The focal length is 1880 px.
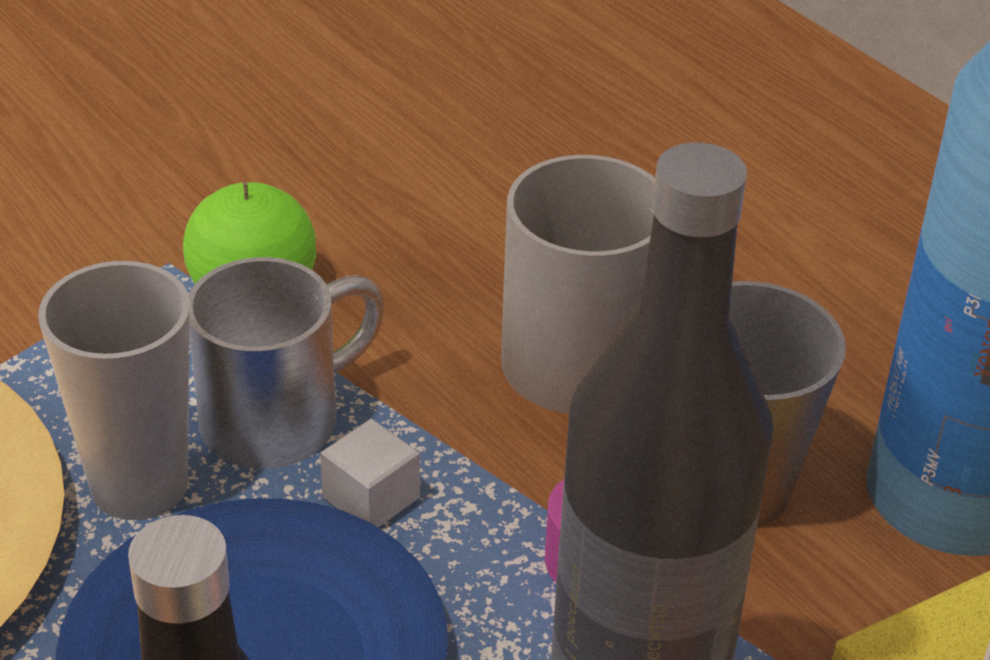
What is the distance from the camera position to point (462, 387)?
38.69 inches

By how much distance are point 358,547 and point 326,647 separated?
2.11 inches

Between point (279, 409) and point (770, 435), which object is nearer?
point (770, 435)

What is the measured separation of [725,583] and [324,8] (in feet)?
2.14

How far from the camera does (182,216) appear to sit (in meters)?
1.08

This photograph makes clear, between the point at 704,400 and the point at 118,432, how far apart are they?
31.5 cm

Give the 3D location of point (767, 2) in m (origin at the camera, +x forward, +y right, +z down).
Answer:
(1.276, 0.185, -0.222)

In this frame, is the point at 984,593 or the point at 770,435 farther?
the point at 984,593

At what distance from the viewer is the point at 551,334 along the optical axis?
938 millimetres

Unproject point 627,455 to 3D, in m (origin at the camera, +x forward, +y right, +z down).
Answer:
(0.674, 0.047, 0.045)

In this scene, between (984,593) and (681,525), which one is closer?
(681,525)

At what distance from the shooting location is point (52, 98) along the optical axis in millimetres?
1169

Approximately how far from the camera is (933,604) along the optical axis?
33.22 inches

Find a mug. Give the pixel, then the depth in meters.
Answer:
[278,381], 0.897 meters

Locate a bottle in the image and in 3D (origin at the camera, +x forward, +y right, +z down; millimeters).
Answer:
[667, 444], at (668, 61, 41)

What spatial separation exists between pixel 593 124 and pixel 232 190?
26.5 centimetres

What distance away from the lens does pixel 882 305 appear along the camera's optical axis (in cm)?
104.1

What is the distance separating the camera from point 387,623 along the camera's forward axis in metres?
0.85

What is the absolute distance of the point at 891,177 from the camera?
1131mm
